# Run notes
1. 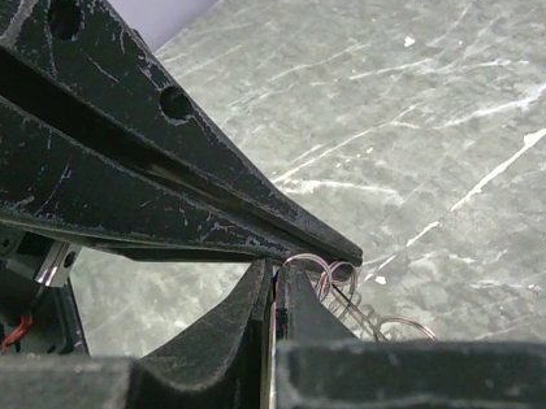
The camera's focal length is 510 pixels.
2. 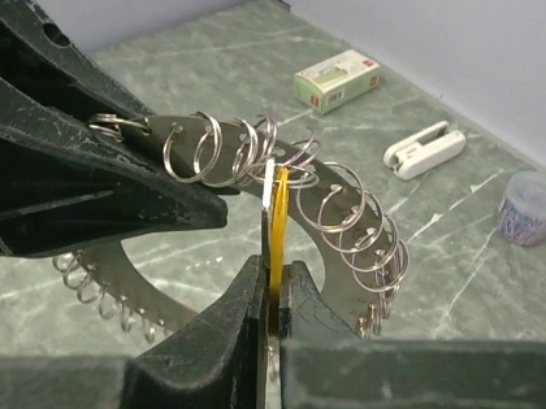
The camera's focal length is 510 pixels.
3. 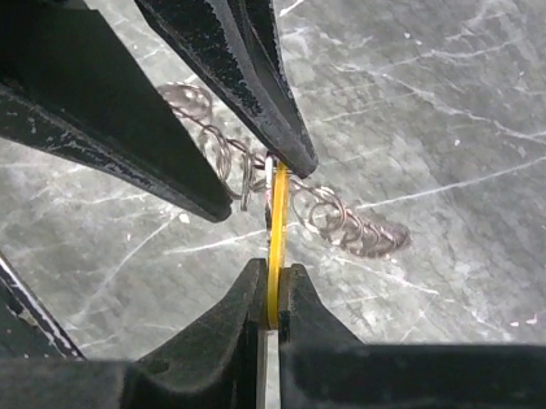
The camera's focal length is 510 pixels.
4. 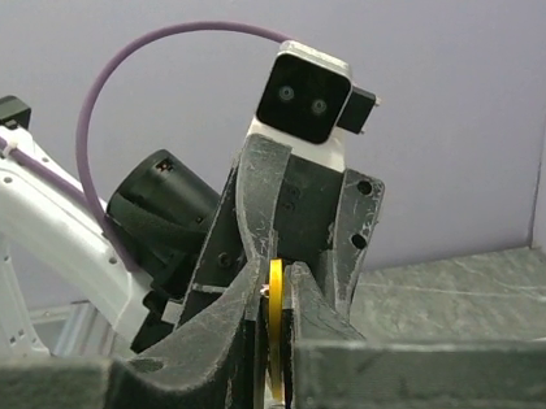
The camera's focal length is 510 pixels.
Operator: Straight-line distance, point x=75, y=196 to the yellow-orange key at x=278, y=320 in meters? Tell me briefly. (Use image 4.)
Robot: Just about 0.308 m.
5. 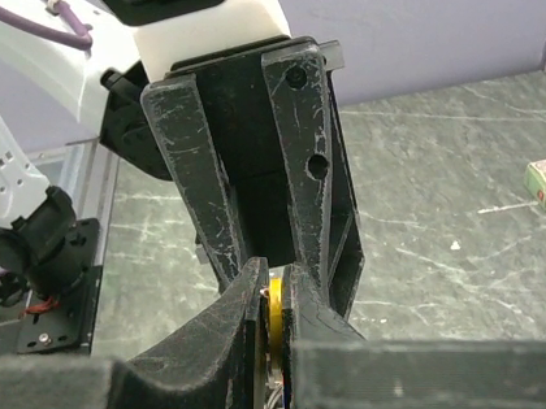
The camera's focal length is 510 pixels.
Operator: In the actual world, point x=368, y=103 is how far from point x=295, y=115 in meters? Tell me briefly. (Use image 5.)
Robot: approx 0.677 m
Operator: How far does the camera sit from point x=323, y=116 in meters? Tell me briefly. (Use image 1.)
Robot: 0.510 m, roughly.
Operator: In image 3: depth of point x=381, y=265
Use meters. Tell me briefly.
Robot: The camera is 0.413 m from point x=381, y=265.
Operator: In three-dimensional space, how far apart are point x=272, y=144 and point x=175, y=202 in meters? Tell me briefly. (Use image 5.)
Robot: I'd say 0.542 m.
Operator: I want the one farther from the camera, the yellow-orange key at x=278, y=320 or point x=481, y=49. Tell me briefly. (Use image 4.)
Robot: The more distant is point x=481, y=49.
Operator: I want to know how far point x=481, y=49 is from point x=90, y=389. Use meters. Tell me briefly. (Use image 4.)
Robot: The distance is about 0.804 m.
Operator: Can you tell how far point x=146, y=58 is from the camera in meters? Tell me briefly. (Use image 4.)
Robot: Roughly 0.714 m.
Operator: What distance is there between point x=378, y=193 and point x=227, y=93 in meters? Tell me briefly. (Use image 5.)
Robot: approx 0.512 m
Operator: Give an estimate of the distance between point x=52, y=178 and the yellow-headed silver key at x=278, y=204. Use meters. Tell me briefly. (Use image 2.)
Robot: Best guess: 0.083 m.
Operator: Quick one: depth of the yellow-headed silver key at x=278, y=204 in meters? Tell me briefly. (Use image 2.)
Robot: It's 0.131 m away.
